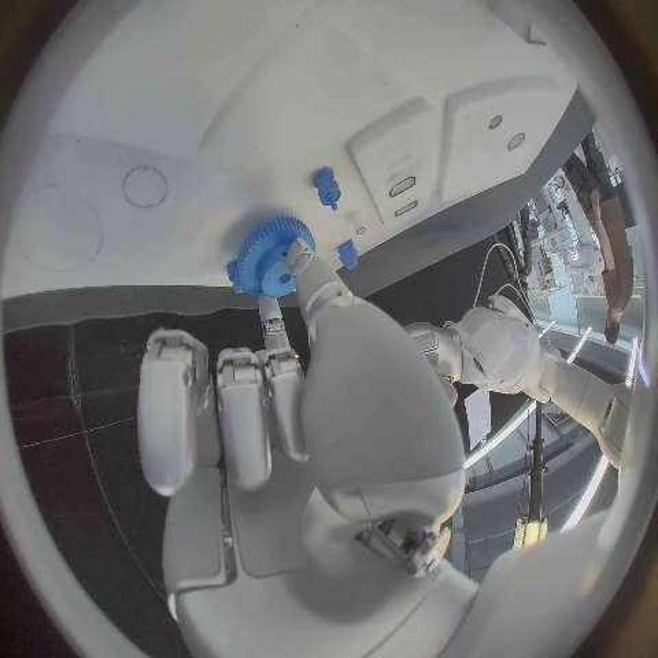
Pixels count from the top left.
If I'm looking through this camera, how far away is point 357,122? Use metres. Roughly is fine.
About 0.08 m from the camera.
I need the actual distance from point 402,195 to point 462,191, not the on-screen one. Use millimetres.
92 mm
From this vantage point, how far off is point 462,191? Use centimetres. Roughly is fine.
About 15 cm.
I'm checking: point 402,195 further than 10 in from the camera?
no
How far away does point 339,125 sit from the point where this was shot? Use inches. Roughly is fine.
About 3 in.
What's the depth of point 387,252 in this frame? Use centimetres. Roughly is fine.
The camera is 30 cm from point 387,252.
